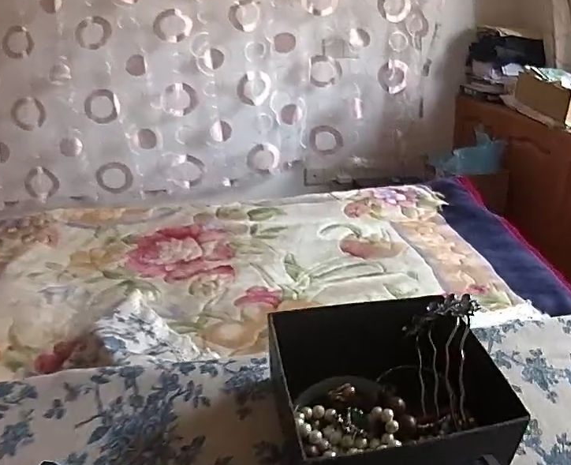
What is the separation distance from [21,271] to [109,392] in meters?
0.86

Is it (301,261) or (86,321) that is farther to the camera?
(301,261)

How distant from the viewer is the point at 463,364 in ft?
0.97

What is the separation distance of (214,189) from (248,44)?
664mm

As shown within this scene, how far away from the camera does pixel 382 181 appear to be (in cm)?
224.7

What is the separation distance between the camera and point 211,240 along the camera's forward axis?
4.012ft

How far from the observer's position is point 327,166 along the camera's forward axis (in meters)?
2.22

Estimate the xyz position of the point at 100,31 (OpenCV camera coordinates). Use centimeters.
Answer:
(-73.4, -85.5, 178.1)

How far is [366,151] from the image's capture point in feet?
7.21

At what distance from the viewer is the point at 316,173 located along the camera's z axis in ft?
7.32

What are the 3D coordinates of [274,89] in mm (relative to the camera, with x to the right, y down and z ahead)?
(-45, -623, 2046)

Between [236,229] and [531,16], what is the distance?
181.7 cm

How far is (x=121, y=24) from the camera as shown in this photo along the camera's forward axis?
5.874 ft

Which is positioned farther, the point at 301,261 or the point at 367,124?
the point at 367,124

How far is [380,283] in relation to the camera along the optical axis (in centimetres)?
101.4

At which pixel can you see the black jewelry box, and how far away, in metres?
(396, 414), 0.264 metres

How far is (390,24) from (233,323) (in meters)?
1.67

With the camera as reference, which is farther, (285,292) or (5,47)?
(5,47)
